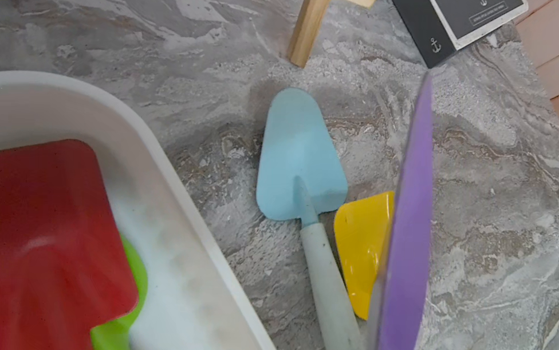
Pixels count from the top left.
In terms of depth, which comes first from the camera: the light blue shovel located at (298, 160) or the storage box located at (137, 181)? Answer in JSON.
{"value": "storage box"}

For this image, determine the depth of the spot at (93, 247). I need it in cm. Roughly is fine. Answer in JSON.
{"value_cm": 22}

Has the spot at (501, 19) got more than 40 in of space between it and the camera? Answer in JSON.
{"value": false}

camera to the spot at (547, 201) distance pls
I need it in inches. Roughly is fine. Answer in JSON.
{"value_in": 16}

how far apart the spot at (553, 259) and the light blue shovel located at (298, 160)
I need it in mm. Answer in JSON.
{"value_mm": 329}

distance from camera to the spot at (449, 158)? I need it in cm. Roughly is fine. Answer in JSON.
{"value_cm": 36}

